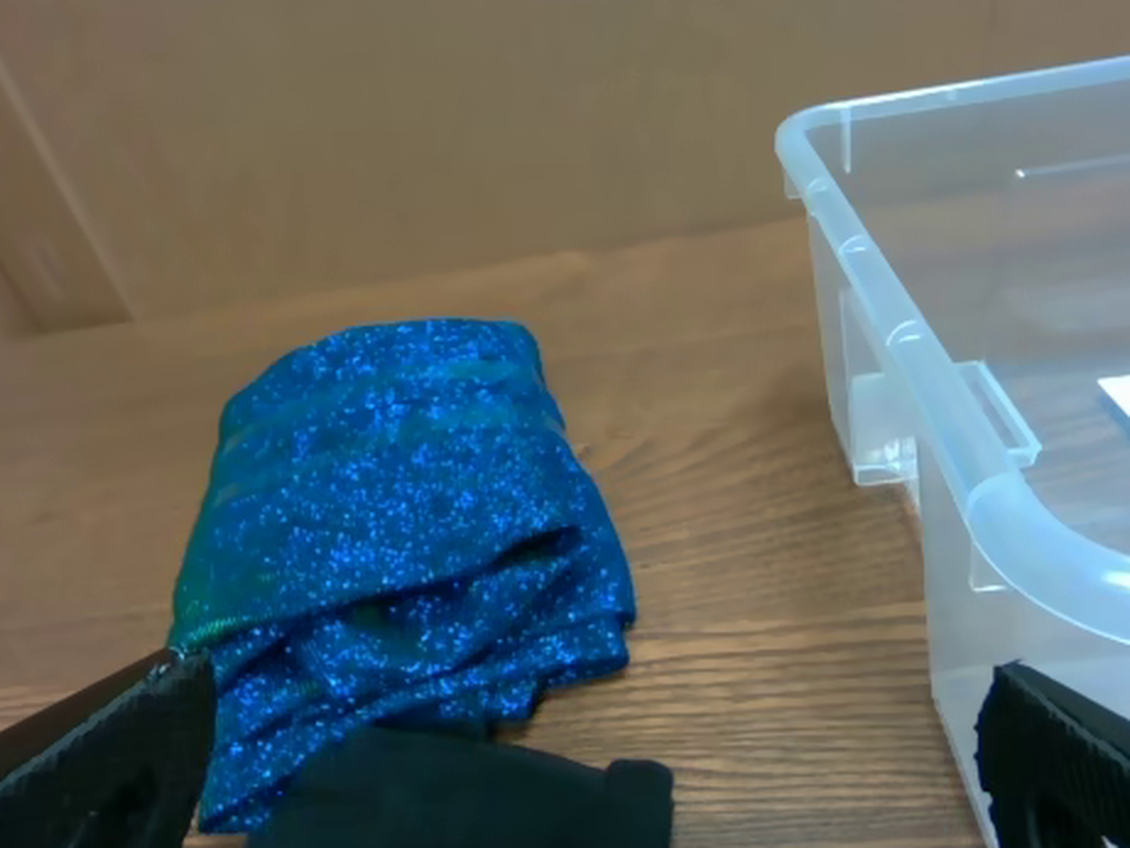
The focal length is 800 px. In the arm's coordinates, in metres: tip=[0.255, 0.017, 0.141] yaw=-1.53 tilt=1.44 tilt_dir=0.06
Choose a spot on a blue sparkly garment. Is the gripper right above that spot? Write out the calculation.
Blue sparkly garment: at (408, 525)
Going straight down, the gripper lands: below the picture
Error right in the picture: about -0.082 m
Error up in the picture: about 0.153 m
Picture right, in the arm's axes = (cos(yaw), sin(yaw)) = (cos(-1.53), sin(-1.53)) = (0.041, -0.999)
Picture up, in the arm's axes = (-sin(yaw), cos(yaw)) = (0.999, 0.041)
Move = error right * picture right + error up * picture up = -0.082 * (0.041, -0.999) + 0.153 * (0.999, 0.041) = (0.149, 0.088) m
New position = tip + move = (0.255, 0.017) + (0.149, 0.088) = (0.404, 0.105) m
Distance to move = sqrt(0.149^2 + 0.088^2) = 0.173 m
Lined up (within 0.02 m)? 0.173 >= 0.02, so no
